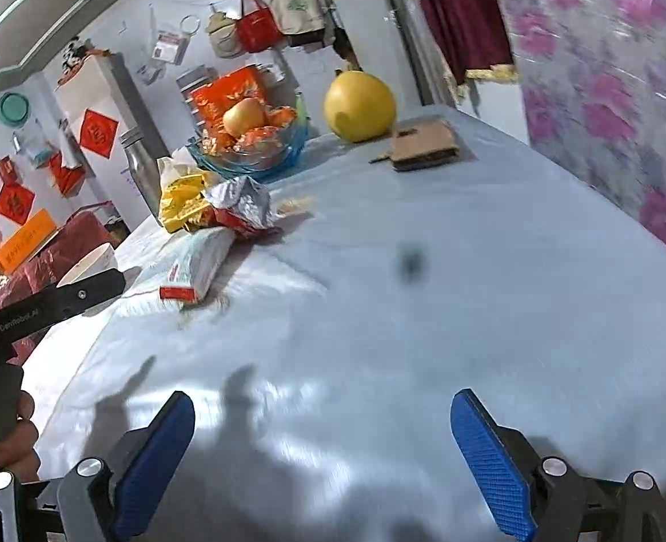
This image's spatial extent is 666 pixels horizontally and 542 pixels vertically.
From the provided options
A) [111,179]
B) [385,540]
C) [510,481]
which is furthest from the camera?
[111,179]

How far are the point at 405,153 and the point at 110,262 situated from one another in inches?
17.37

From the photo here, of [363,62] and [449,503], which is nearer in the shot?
[449,503]

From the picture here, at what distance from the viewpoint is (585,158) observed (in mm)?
435

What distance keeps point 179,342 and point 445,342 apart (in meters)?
0.218

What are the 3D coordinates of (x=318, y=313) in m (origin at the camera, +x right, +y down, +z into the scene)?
(-0.010, 0.030, 0.243)

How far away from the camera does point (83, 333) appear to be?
38.7 centimetres

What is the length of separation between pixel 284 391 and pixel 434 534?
4.59 inches

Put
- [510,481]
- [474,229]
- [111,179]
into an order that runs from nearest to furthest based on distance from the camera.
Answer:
[510,481] < [474,229] < [111,179]

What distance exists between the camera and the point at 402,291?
0.230m

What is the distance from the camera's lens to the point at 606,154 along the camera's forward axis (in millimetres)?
373

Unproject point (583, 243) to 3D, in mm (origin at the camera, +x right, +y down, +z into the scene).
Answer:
(171, -22, 196)

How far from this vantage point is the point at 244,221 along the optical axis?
14.23 inches

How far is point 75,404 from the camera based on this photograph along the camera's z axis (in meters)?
0.256

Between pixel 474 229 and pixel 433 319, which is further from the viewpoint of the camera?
pixel 474 229

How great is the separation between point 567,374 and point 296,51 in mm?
2567

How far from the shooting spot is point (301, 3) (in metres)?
1.845

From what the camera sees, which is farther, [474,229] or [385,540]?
[474,229]

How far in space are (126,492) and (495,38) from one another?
77.2 centimetres

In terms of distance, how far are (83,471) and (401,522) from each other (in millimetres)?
117

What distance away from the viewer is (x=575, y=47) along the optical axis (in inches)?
13.28

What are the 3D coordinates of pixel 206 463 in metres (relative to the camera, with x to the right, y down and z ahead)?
(-0.071, 0.106, 0.165)

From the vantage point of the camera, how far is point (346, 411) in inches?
6.60
